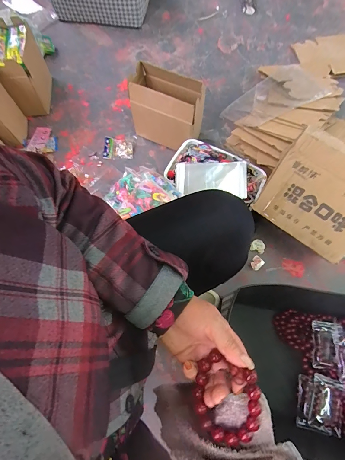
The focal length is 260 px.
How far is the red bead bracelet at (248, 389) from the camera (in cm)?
28.5
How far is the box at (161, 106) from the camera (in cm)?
89.4
